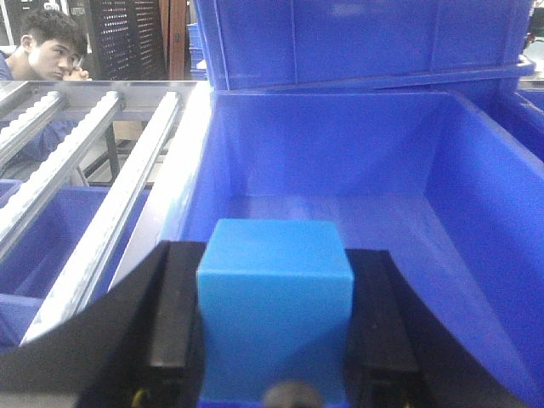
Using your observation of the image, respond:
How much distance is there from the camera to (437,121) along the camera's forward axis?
0.596m

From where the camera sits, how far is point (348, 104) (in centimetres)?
59.3

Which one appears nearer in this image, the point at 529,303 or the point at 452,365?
the point at 452,365

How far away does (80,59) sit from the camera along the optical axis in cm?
148.5

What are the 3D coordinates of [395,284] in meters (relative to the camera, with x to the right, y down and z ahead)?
(0.030, 0.023, 0.095)

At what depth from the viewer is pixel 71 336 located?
0.244ft

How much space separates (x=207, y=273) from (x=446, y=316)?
45.3cm

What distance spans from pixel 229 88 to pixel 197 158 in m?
0.191

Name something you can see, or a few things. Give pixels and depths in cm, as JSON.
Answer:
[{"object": "large blue bin", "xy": [476, 213], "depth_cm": 50.0}, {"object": "blue block", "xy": [274, 307], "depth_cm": 9.0}, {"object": "person", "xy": [47, 51], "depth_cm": 138.5}]

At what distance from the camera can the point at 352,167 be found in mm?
638

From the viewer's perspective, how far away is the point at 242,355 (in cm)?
9.6

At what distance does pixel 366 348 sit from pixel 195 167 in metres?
0.359

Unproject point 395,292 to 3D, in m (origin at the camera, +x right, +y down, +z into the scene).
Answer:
(0.029, 0.024, 0.092)

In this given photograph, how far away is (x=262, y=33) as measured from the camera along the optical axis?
562mm

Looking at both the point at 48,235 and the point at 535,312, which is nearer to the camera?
the point at 535,312

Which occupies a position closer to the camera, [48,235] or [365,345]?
[365,345]

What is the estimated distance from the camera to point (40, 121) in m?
0.943

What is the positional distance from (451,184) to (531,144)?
3.99 inches
